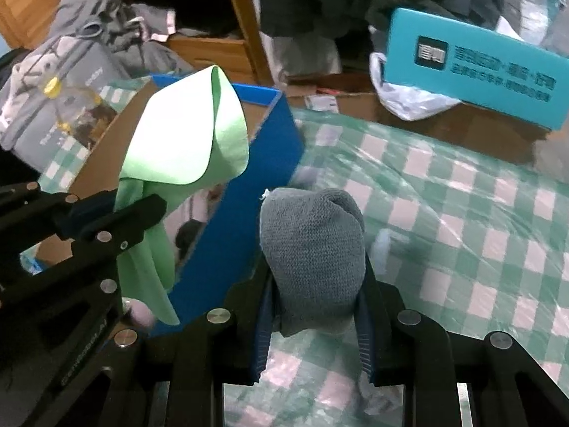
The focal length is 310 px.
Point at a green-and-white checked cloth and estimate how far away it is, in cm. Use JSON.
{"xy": [495, 245], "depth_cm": 31.0}
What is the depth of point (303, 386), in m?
0.259
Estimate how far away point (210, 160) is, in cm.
15.7
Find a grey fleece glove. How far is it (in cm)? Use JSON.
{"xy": [311, 234], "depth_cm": 9.8}
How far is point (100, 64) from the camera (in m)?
0.565
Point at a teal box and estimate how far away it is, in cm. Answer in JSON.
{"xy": [464, 61], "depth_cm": 42.8}
